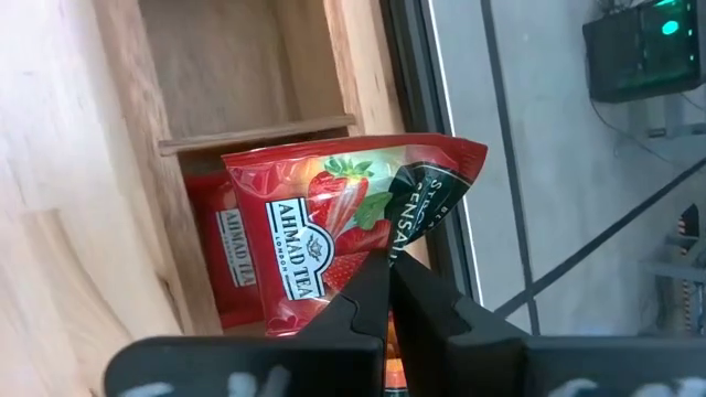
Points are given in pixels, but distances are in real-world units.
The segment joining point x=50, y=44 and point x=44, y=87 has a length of 0.015 m.
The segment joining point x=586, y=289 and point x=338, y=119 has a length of 2.539 m.
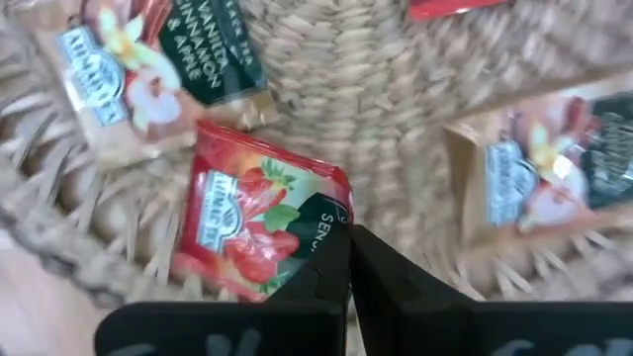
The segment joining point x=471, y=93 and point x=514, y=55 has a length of 0.018 m.
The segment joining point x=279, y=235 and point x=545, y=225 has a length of 0.100 m.
